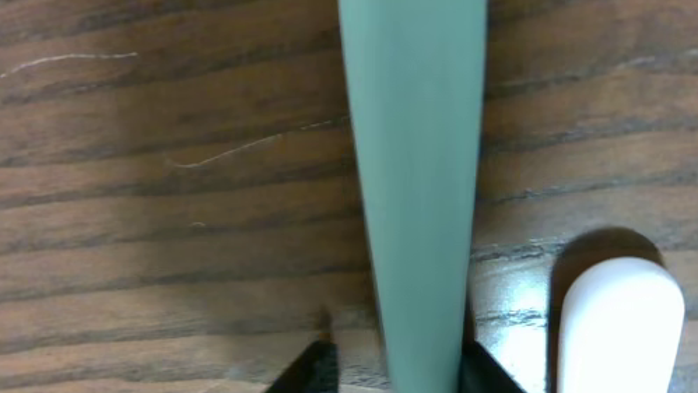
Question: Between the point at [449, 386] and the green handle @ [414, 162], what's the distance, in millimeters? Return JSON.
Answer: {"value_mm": 46}

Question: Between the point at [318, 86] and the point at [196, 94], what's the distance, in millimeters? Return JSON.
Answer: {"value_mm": 22}

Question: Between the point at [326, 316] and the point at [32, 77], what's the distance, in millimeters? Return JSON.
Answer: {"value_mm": 71}

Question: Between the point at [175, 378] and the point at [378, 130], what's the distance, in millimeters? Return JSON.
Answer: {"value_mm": 75}

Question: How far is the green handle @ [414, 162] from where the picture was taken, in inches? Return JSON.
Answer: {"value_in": 3}

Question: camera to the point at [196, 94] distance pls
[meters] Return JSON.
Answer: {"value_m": 0.08}

